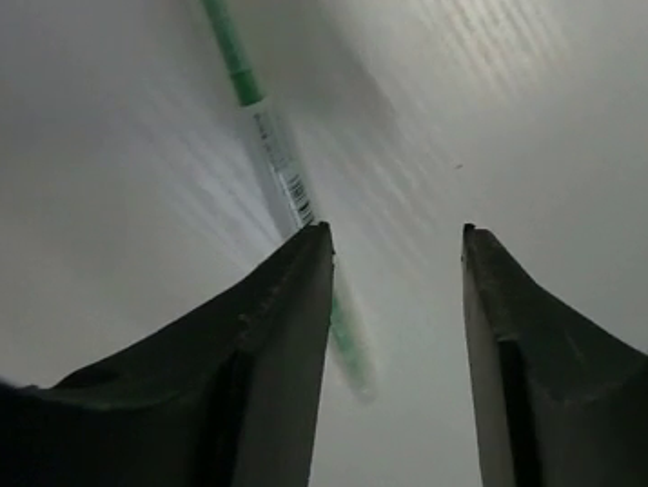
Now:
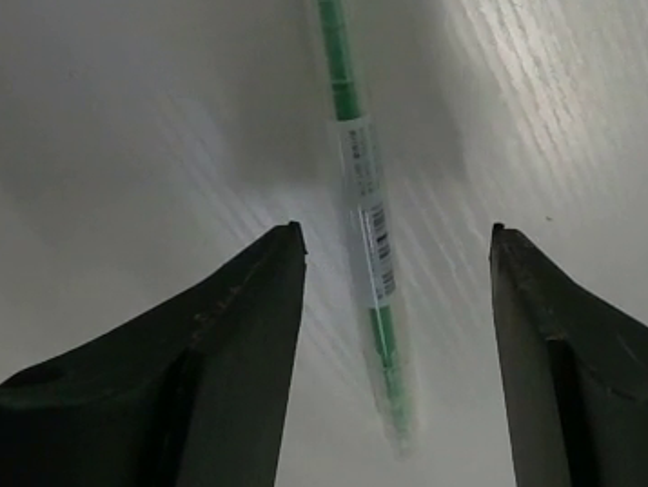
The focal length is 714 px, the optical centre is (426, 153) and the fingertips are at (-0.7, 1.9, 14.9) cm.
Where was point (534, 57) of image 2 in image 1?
[416, 19]
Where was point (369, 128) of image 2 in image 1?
[271, 108]
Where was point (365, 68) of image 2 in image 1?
[257, 51]
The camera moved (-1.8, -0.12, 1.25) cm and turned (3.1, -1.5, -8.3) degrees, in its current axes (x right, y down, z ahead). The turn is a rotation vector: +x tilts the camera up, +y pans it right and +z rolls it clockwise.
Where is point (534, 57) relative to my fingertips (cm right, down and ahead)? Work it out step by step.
Same point in image 1: (416, 19)
Lens distortion: small
Without the rotation = (416, 19) rotated by (-3.1, 1.5, 8.3) degrees = (451, 60)
Parallax in x = 451 − 534 = -83 px
Pixels from centre = 451 − 426 = 25 px
Depth = (focal length × move right − pixels from centre × move ahead) / parallax = (714 × (-1.8) − 25 × 1.25) / (-83) = (-1285.2 − 31.25) / (-83) = -1316.45 / (-83) = 15.9 cm
Right of the camera = (x − centre x) × depth / focal length = (534 − 426) × 15.9 / 714 = 2.4 cm
Down from the camera = (y − centre y) × depth / focal length = (57 − 153) × 15.9 / 714 = -2.1 cm
From the fingertips = (right, down, depth) − fingertips = (2.4, -2.1, 15.9) − (-0.7, 1.9, 14.9) = (3.1, -4.0, 1.0) cm
If I closed now, would that point be between the fingertips? no
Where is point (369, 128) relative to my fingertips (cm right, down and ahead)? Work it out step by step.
Same point in image 1: (271, 108)
Lens distortion: small
Without the rotation = (271, 108) rotated by (-3.1, 1.5, 8.3) degrees = (296, 126)
Parallax in x = 296 − 369 = -73 px
Pixels from centre = 296 − 426 = -130 px
Depth = (focal length × move right − pixels from centre × move ahead) / parallax = (714 × (-1.8) − (-130) × 1.25) / (-73) = (-1285.2 − (-162.5)) / (-73) = -1122.7 / (-73) = 15.4 cm
Right of the camera = (x − centre x) × depth / focal length = (369 − 426) × 15.4 / 714 = -1.2 cm
Down from the camera = (y − centre y) × depth / focal length = (128 − 153) × 15.4 / 714 = -0.5 cm
From the fingertips = (right, down, depth) − fingertips = (-1.2, -0.5, 15.4) − (-0.7, 1.9, 14.9) = (-0.5, -2.4, 0.5) cm
If I closed now, would that point be between the fingertips? no
